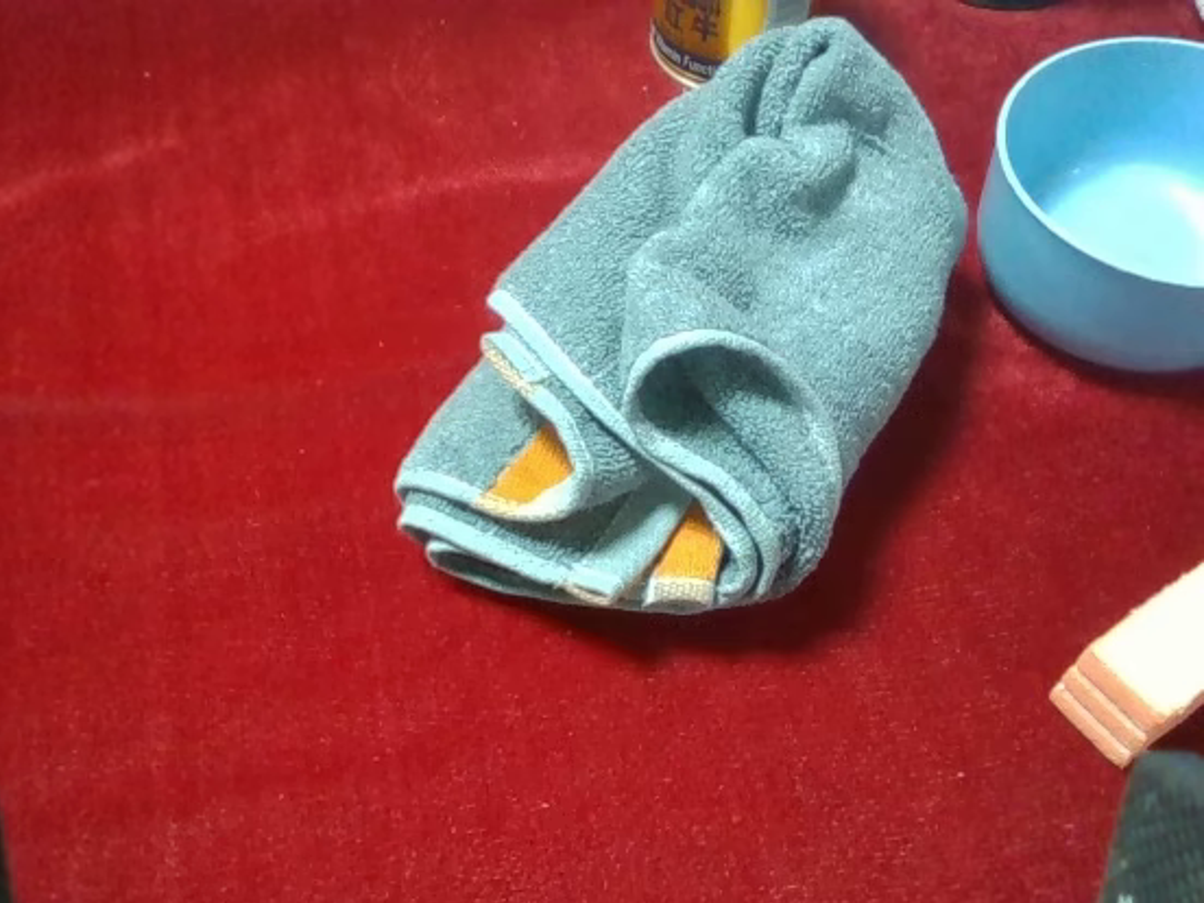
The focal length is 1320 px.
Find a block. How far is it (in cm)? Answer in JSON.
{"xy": [1139, 666], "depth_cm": 35.4}
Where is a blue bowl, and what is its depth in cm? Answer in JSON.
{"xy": [1106, 197], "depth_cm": 48.5}
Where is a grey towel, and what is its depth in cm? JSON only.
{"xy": [703, 328], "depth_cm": 34.9}
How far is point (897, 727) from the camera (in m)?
0.384
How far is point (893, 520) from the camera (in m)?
0.420
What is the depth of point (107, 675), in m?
0.397
